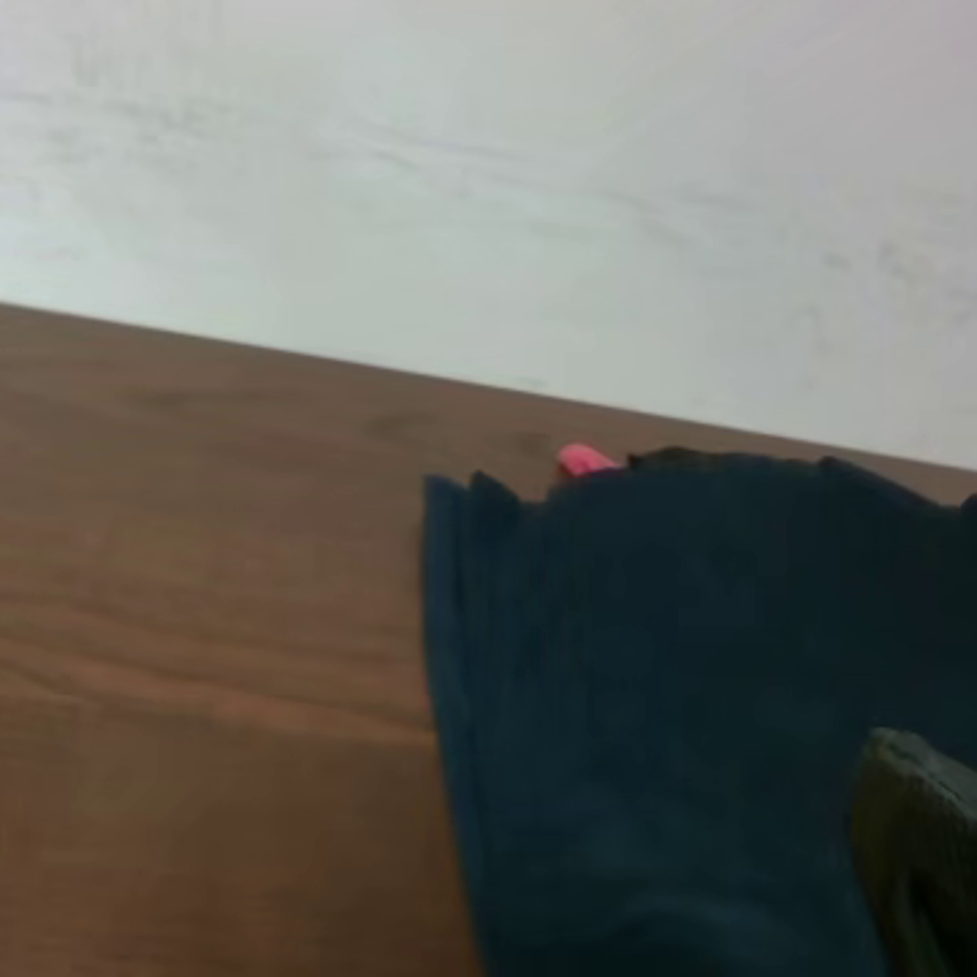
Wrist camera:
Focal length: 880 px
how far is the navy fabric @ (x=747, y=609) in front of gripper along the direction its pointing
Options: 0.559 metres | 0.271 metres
0.271 metres
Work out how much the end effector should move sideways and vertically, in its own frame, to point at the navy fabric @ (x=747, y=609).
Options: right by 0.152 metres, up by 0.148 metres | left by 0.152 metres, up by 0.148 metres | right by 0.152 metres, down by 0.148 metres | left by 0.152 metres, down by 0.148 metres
right by 0.152 metres, down by 0.148 metres
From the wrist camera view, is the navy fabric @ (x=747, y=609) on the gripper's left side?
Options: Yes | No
No
